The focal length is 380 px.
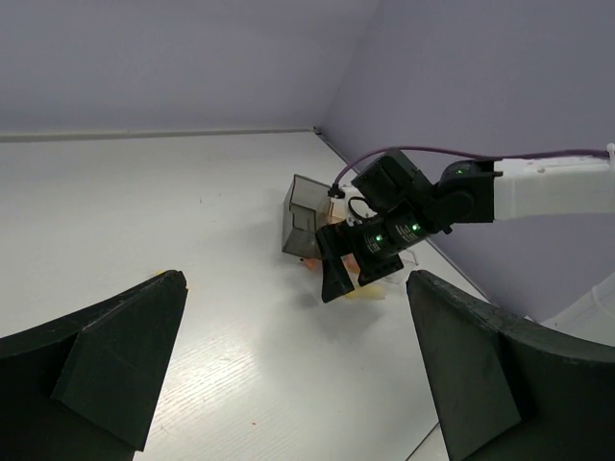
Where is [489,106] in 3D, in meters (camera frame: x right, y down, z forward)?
(0.368, -0.267, 0.766)

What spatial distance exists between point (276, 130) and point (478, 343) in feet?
3.06

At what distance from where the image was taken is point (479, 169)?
43.1cm

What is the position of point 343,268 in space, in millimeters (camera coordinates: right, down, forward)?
(47, 45, 528)

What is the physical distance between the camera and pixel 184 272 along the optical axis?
0.54 meters

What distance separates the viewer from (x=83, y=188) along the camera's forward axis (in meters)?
0.56

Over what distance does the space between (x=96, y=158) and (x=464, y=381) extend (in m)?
0.68

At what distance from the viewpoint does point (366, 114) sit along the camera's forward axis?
983 millimetres

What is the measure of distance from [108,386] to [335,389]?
1.477ft

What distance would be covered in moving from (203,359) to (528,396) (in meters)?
0.44

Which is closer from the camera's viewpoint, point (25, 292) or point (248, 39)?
point (25, 292)

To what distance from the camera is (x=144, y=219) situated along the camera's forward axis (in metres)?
0.57

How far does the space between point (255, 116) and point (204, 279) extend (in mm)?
510

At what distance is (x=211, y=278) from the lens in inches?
21.63

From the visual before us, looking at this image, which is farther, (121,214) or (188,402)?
(121,214)

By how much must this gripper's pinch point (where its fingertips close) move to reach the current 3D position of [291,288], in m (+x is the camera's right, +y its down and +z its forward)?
(-0.024, 0.067, 0.450)

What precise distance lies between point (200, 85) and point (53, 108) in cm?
26.4

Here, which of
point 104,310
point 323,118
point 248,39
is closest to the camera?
point 104,310

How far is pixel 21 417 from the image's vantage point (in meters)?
0.07

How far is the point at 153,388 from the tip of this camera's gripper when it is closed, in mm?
63

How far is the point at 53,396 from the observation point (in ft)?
0.25

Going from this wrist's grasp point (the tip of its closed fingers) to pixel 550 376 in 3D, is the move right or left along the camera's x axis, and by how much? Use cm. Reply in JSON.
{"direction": "right", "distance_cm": 4.6}

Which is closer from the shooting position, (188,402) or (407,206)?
(188,402)

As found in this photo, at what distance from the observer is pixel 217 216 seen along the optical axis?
0.65m

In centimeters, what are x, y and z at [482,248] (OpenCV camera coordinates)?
(38.8, 2.7, 84.2)

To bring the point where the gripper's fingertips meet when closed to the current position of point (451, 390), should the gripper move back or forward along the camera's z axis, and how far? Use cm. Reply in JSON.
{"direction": "back", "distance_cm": 4.2}

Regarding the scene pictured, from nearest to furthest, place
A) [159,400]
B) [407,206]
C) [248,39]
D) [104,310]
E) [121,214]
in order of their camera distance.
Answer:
[104,310], [159,400], [407,206], [121,214], [248,39]
